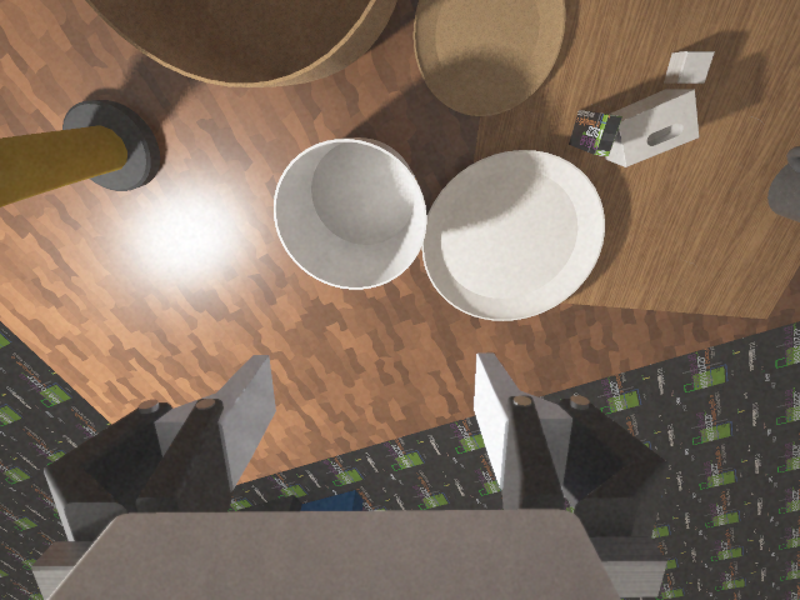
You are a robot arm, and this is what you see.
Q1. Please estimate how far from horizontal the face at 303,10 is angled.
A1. 0 degrees

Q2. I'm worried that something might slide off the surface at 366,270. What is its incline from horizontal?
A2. 84 degrees

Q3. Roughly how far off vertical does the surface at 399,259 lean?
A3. 5 degrees

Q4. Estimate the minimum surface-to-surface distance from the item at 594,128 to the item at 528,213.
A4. 1.4 centimetres

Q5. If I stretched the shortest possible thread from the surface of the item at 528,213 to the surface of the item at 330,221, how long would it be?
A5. 1.1 centimetres

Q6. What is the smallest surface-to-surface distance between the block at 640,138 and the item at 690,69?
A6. 0.5 centimetres

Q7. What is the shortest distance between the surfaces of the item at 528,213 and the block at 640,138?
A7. 2.7 centimetres

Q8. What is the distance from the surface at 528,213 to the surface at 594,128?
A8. 10.7 centimetres

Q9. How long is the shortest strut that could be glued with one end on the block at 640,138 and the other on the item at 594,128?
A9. 0.8 centimetres

